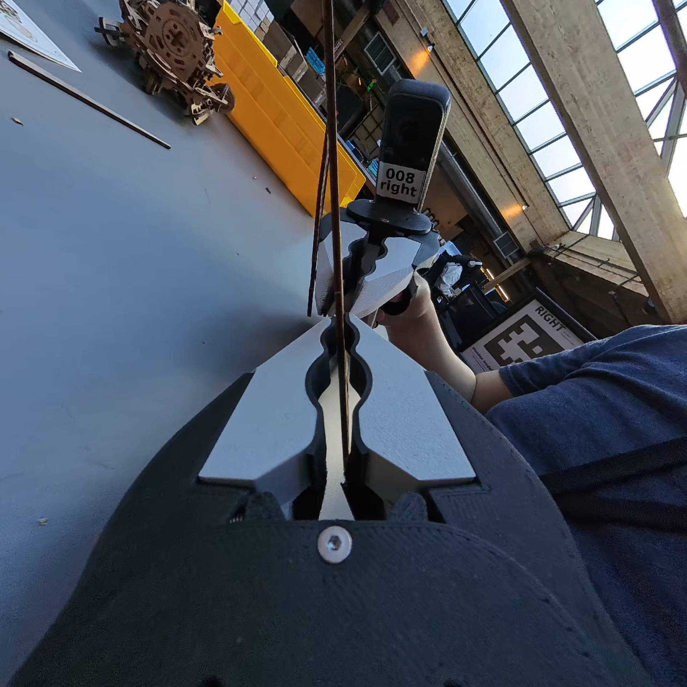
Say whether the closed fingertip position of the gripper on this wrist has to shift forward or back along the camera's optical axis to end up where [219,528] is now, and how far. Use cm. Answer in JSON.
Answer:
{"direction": "back", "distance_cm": 10.0}

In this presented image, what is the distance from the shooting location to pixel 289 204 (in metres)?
0.447

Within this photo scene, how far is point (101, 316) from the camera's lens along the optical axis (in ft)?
0.421

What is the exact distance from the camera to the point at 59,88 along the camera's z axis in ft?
0.632

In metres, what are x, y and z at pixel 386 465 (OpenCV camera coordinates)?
(0.010, 0.028, 0.067)

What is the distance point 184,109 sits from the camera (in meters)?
0.340

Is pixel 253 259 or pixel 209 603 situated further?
pixel 253 259

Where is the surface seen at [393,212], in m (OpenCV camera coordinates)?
(0.042, -0.112, 0.246)

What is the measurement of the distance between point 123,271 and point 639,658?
1.057 ft

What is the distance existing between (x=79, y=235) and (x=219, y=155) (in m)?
0.262

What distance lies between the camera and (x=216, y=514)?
0.058 metres

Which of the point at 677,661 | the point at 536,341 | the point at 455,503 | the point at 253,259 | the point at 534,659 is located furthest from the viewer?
the point at 536,341

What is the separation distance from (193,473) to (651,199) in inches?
217.95

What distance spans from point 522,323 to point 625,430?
0.722 metres

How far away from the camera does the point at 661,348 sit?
26.7 centimetres

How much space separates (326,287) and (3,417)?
132 millimetres

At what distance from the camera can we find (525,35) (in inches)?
123.22

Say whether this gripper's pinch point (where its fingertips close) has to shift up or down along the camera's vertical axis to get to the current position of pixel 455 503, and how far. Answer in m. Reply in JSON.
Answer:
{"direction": "down", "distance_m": 0.047}

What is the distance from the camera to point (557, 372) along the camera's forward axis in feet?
1.127

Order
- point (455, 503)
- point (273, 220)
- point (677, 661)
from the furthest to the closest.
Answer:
point (273, 220) > point (677, 661) > point (455, 503)

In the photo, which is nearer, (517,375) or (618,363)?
(618,363)

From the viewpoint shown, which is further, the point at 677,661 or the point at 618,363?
the point at 618,363

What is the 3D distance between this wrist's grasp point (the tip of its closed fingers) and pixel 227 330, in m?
0.081

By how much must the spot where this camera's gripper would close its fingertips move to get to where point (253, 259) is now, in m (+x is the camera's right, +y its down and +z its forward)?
(-0.081, -0.062, 0.110)

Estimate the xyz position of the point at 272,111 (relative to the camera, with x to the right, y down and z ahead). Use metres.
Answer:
(-0.109, -0.353, 0.440)

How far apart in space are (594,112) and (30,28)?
16.379 feet

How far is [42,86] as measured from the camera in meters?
0.182
